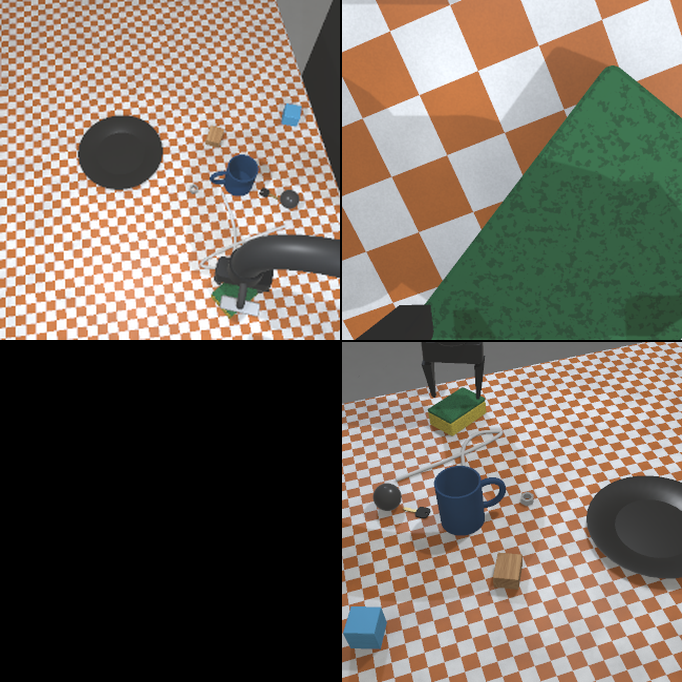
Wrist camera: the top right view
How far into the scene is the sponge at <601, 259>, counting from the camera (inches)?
4.4
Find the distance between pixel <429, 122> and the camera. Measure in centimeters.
15.2
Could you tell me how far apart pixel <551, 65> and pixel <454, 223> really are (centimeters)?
6.1
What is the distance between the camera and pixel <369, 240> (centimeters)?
16.5
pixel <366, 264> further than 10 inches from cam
no
